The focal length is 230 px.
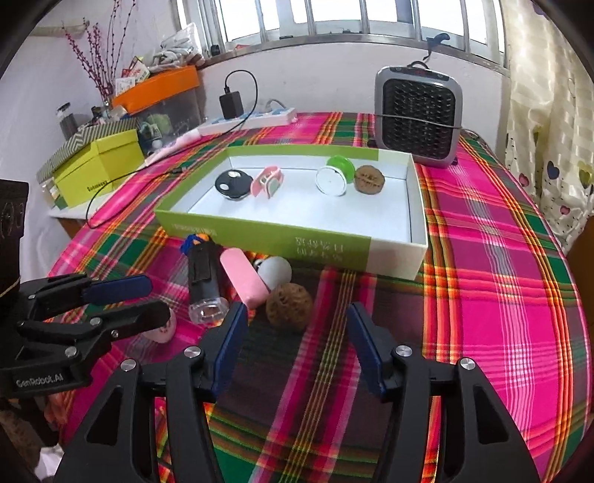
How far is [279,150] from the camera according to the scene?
10.44 inches

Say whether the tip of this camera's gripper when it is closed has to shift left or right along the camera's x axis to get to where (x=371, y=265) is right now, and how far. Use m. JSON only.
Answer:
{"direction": "right", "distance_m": 0.051}

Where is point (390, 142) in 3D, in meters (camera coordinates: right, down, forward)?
(0.124, -0.138, 0.256)

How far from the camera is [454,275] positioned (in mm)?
145

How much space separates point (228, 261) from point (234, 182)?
0.121 meters

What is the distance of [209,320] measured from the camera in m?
0.144

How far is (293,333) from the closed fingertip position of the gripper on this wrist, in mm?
18

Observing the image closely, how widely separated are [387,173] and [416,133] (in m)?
0.074

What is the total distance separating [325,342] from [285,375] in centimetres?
3.2

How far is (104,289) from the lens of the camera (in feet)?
0.397

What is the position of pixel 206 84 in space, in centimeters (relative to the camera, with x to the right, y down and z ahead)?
(-28.3, -52.7, 55.0)

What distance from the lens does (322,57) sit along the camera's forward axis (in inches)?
17.17

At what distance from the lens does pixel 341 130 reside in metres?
0.380

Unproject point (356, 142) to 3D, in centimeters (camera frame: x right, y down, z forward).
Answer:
(9.7, -17.0, 32.9)

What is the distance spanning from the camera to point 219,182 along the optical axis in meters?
0.236

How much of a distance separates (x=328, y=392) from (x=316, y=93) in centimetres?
64.7

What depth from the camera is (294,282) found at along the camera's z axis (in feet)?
0.532

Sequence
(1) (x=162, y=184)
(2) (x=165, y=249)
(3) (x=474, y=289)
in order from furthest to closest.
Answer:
(1) (x=162, y=184) → (2) (x=165, y=249) → (3) (x=474, y=289)

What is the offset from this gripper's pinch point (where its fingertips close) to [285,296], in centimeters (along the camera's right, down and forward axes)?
(-0.7, -0.9, 0.2)

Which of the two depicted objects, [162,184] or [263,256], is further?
[162,184]

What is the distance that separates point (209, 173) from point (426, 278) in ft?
0.870

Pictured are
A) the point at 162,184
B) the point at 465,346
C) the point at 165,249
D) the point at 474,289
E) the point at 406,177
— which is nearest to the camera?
the point at 465,346

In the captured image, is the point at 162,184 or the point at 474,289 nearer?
the point at 474,289

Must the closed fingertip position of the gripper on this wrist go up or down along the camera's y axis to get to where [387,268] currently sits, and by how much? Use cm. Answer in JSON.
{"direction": "up", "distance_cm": 2.4}

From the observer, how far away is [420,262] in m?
0.133

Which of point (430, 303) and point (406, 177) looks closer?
point (430, 303)

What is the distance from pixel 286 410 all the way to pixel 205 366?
0.063m
